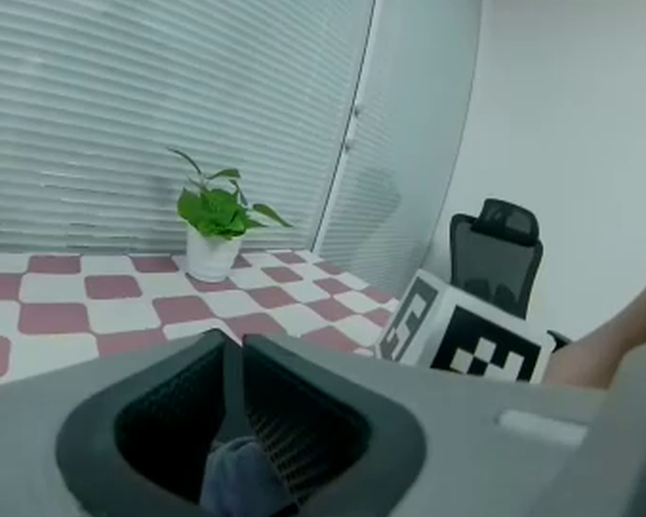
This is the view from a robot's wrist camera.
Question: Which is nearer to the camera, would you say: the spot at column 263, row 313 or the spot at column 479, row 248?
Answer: Of the spot at column 479, row 248 and the spot at column 263, row 313, the one nearer the lens is the spot at column 263, row 313.

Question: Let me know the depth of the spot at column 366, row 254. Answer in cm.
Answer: The spot at column 366, row 254 has a depth from the camera of 119.0 centimeters.

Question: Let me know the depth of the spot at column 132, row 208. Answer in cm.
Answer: The camera is separated from the spot at column 132, row 208 by 45.9 centimeters.

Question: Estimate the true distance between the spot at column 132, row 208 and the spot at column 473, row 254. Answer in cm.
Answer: The 3D distance between the spot at column 132, row 208 and the spot at column 473, row 254 comes to 142.2 centimeters.

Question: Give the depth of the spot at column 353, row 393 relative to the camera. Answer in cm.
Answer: The distance between the lens and the spot at column 353, row 393 is 7.6 centimeters.

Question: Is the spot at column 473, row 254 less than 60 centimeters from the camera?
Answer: Nope.

